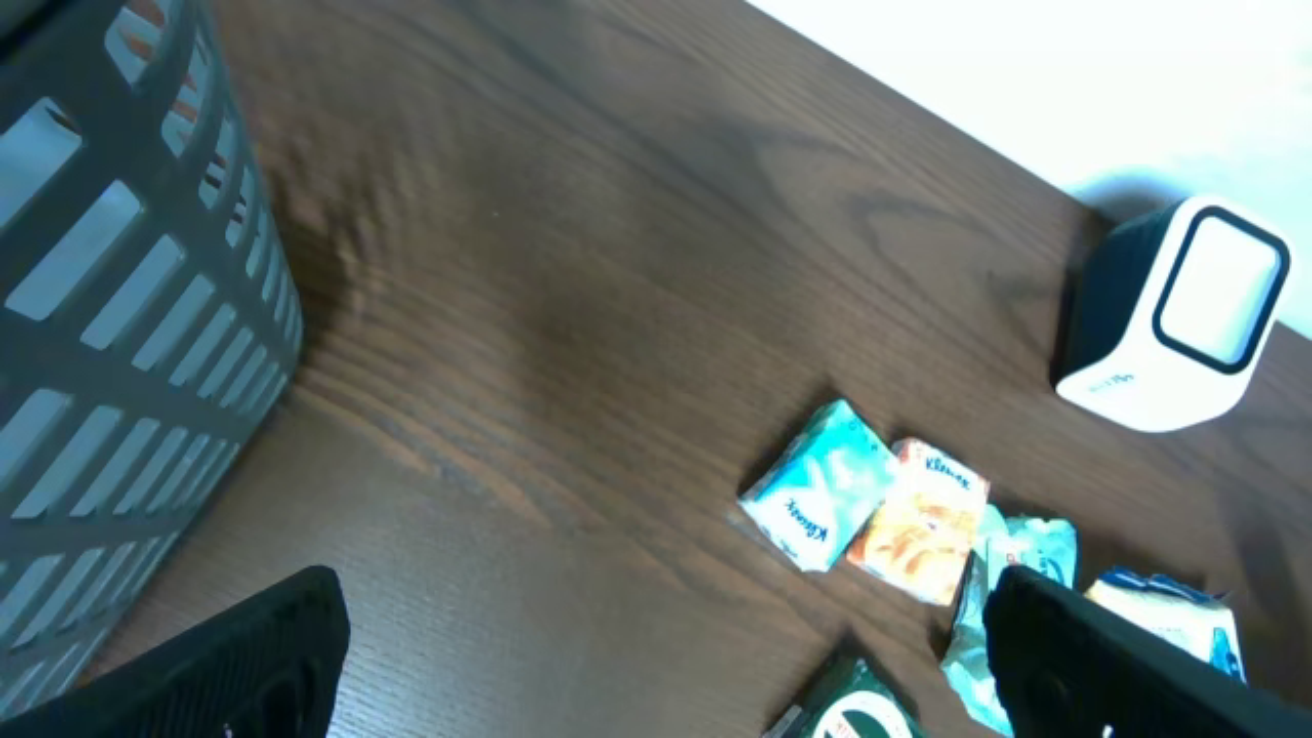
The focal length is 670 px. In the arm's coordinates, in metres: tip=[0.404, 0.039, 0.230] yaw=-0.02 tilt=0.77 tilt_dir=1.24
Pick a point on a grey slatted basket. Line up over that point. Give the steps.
Grey slatted basket: at (152, 324)
Going straight down, the gripper lands at: (513, 567)
Offset right in the picture ≈ -0.106 m
Offset up in the picture ≈ 0.061 m
Picture right, in the arm's axes = (cos(yaw), sin(yaw)) = (cos(-0.02), sin(-0.02)) = (1.000, -0.020)
Picture up, in the arm's axes = (-sin(yaw), cos(yaw)) = (0.020, 1.000)
Move = offset right × picture right + offset up × picture up = -0.106 × (1.000, -0.020) + 0.061 × (0.020, 1.000) = (-0.105, 0.063) m
Target = tip + move = (0.404, 0.039) + (-0.105, 0.063) = (0.299, 0.102) m
Length of the move = √((-0.105)² + 0.063²) = 0.122 m
Lined up to begin with (within 0.02 m)? 0.122 ≥ 0.02, so no
